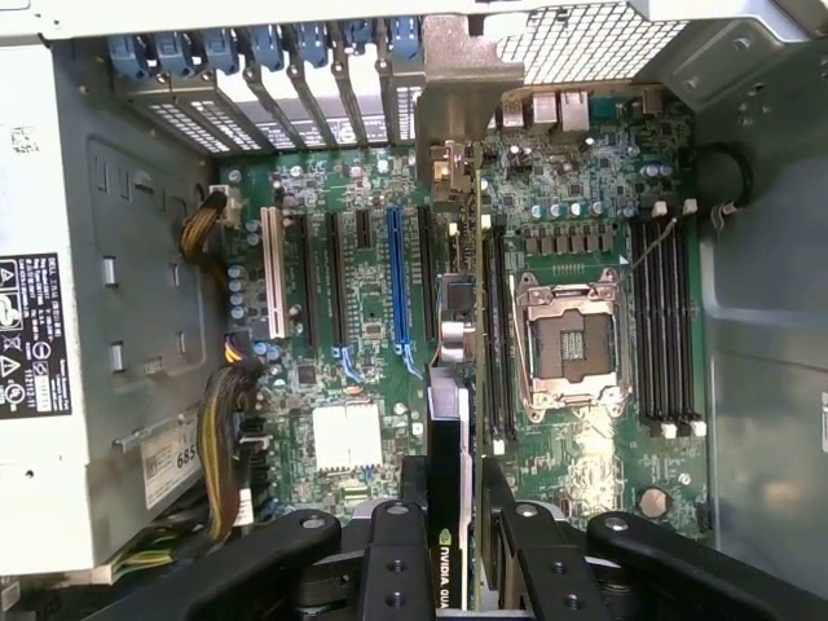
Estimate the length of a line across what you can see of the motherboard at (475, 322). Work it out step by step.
Actual size ≈ 32.0 cm
Edges: (227, 331), (699, 315)
Size in the image = √((699 - 227)² + (331 - 315)²) = 472 px
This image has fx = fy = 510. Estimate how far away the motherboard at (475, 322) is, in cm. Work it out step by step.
Depth = focal length · actual size / size in the image = 510 · 32.0 / 472 = 34.6 cm
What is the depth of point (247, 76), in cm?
23.2
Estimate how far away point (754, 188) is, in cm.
29.3
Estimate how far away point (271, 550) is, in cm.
9.6
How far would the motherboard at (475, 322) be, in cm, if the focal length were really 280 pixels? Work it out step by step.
Depth = focal length · actual size / size in the image = 280 · 32.0 / 472 = 19.0 cm
